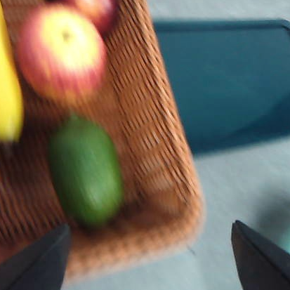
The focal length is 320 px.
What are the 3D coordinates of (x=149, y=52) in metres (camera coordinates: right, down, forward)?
(0.004, -0.082, 0.285)

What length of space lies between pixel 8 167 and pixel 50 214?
5.2cm

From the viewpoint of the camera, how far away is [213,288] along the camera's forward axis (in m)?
0.296

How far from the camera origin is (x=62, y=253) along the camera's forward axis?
0.113 meters

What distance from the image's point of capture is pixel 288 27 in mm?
459

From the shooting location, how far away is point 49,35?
24.4 centimetres

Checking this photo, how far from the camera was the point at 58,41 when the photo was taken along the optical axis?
0.802 ft

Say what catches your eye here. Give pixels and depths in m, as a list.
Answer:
- flat black tray (238, 84): 0.392 m
- avocado (85, 170): 0.237 m
- brown wicker basket (178, 183): 0.259 m
- red apple (61, 52): 0.244 m

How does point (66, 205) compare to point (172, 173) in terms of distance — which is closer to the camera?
point (66, 205)

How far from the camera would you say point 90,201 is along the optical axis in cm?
23.6

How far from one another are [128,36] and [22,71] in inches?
4.00

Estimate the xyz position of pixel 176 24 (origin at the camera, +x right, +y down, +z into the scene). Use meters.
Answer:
(0.038, -0.147, 0.392)

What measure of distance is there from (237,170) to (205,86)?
0.105m

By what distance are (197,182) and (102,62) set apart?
125 mm

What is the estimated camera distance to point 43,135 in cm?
28.7

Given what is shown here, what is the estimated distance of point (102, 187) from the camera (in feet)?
0.783

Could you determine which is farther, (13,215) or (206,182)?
(206,182)
